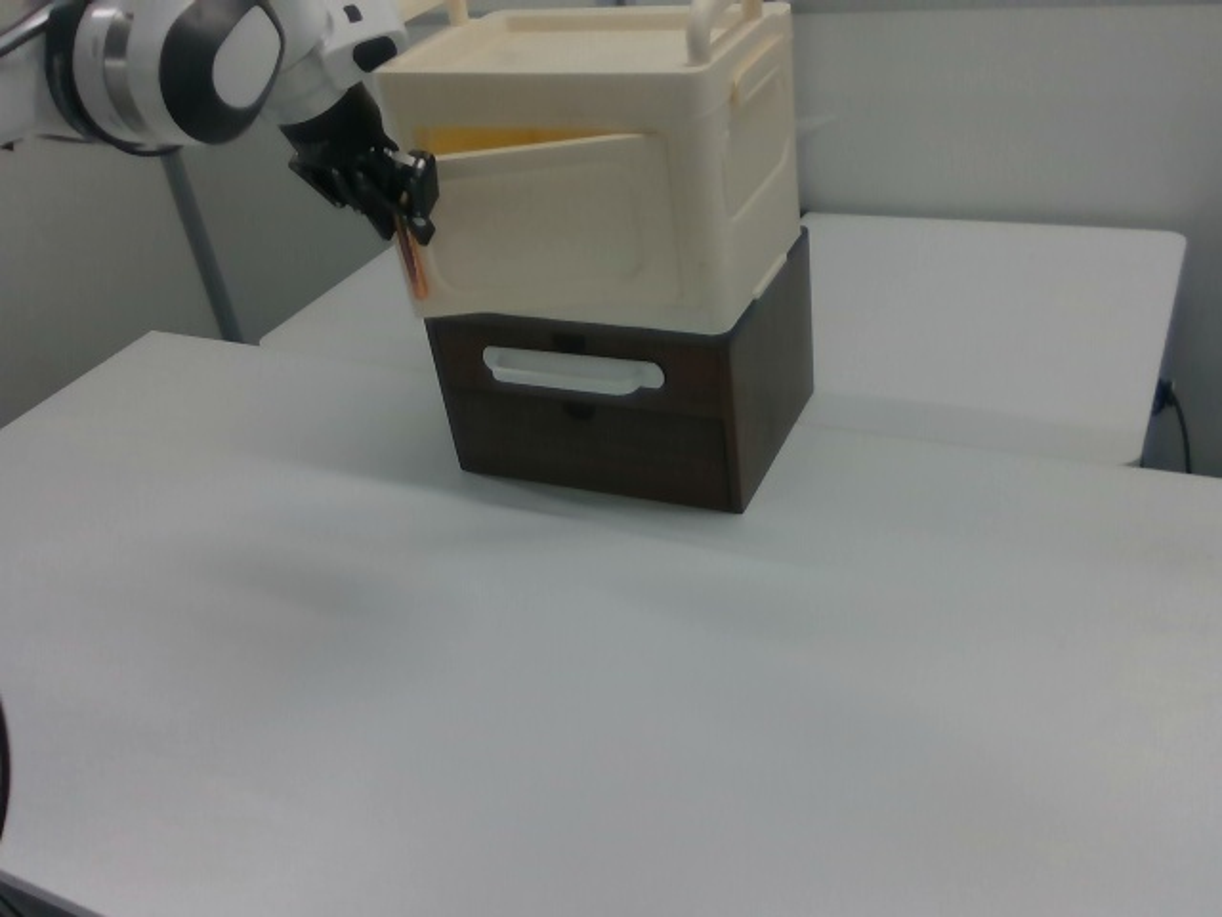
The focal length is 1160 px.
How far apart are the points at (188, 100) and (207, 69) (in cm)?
2.3
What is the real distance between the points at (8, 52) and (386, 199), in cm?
30.5
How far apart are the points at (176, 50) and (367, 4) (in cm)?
19.3
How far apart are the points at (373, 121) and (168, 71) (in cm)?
21.1
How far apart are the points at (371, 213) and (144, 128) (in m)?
0.277
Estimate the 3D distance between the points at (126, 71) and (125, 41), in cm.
1.9
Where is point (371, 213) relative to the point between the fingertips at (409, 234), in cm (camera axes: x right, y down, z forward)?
-3.0, -1.4, -2.4
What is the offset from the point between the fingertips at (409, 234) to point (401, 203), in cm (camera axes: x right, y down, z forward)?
0.5, -1.4, -6.4
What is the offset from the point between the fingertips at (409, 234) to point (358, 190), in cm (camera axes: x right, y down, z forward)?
-3.5, -2.8, -5.2
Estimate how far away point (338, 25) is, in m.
0.860
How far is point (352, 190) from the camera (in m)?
0.987
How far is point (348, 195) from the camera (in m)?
0.993
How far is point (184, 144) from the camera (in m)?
0.779
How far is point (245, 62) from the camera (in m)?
0.762
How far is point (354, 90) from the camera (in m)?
0.896
